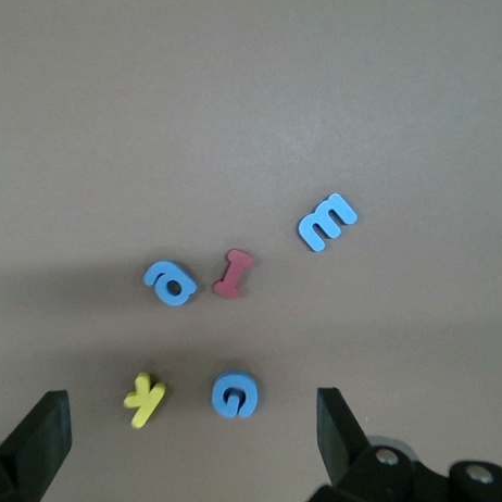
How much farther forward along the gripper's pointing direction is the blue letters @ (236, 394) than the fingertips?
0.123 m

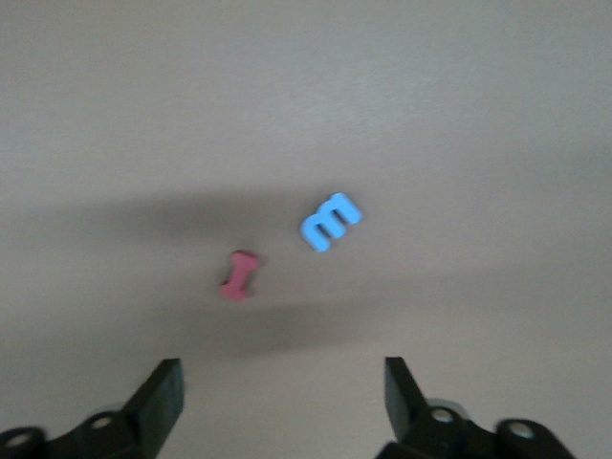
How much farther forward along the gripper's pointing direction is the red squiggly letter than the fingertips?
0.082 m

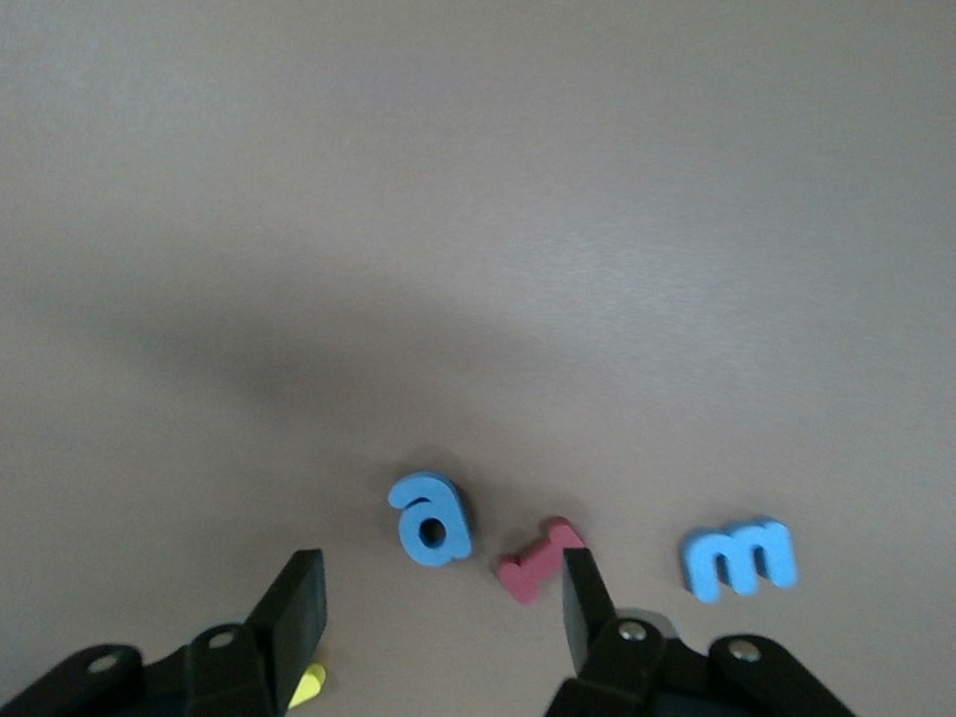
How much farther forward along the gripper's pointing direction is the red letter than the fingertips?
0.040 m

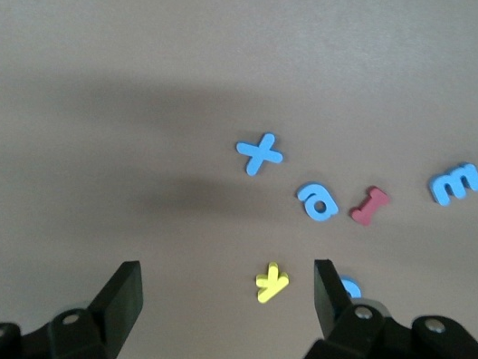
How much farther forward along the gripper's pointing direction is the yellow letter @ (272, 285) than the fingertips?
0.132 m

